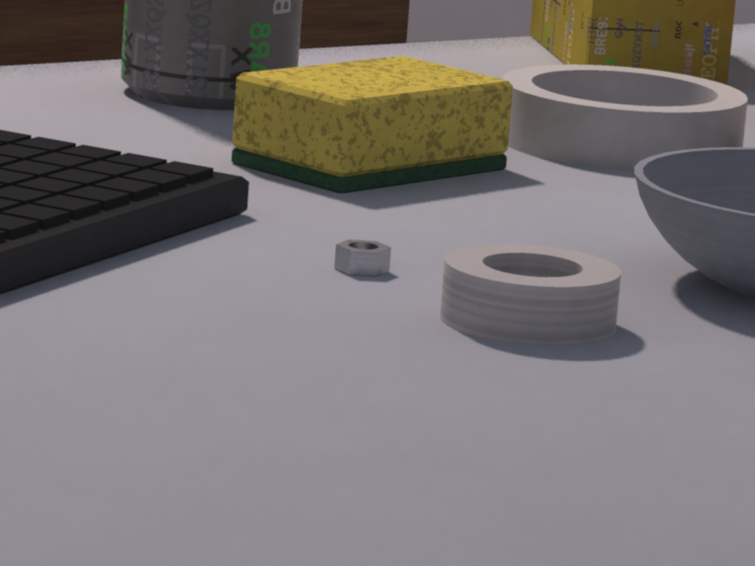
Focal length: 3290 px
Looking at the nut at (362, 258) and point (49, 54), the camera sits closer to the nut at (362, 258).
From the lens, the sponge at (371, 123) is about 122 cm away.
The distance from the camera to point (563, 105) is 130 cm.
Seen from the camera, point (289, 96) lies further off than point (136, 328) by about 22 cm.
When point (523, 23) and point (29, 182) are compared by distance to the camera, the closer is point (29, 182).
distance from the nut at (362, 258) to the sponge at (371, 123) is roughly 14 cm
